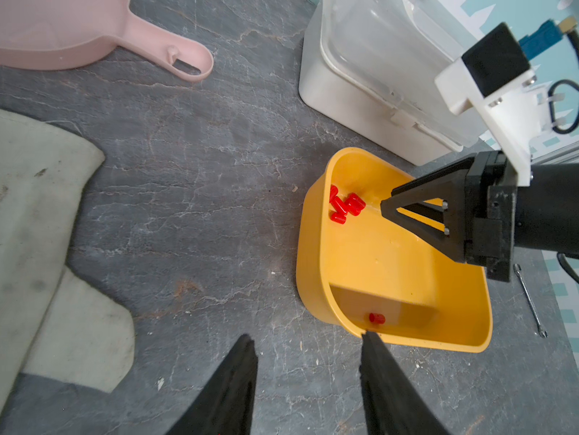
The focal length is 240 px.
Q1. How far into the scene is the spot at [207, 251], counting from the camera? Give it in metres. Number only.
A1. 0.209

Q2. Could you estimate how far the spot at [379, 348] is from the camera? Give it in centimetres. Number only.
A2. 8.2

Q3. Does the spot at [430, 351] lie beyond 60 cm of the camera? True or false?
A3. False.

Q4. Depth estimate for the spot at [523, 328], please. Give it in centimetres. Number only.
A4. 42.5

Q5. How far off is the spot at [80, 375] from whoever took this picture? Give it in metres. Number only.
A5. 0.149

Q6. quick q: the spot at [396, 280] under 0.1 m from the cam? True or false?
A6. False.

